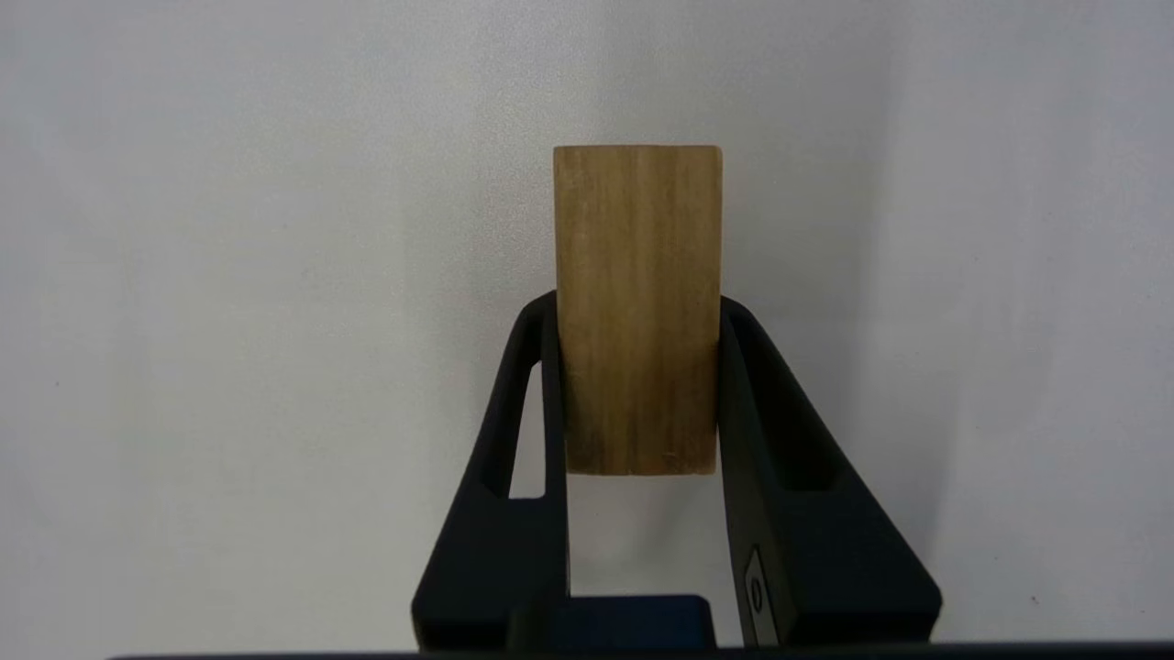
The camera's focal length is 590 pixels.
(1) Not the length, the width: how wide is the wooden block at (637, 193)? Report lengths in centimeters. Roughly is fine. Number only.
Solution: 3
